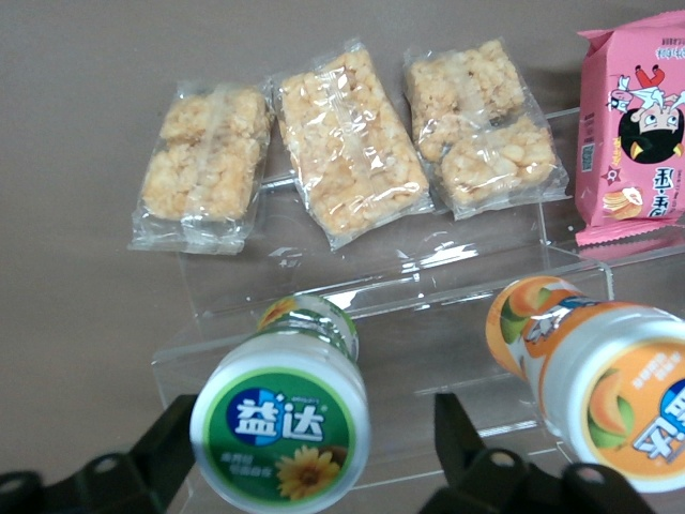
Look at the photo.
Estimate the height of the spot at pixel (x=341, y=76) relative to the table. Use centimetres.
2.8 cm
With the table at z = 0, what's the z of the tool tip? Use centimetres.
13.7 cm
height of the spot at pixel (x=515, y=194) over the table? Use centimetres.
5.6 cm
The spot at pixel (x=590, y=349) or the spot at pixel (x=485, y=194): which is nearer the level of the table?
the spot at pixel (x=485, y=194)
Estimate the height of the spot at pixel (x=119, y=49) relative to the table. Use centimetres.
0.0 cm
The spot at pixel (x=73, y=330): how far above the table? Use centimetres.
0.0 cm
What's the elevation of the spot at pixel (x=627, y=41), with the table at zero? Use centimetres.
6.5 cm
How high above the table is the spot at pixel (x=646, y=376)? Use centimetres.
17.0 cm
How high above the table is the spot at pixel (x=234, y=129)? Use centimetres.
3.5 cm
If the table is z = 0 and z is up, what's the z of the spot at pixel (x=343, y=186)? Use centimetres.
4.4 cm
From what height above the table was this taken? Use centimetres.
28.6 cm
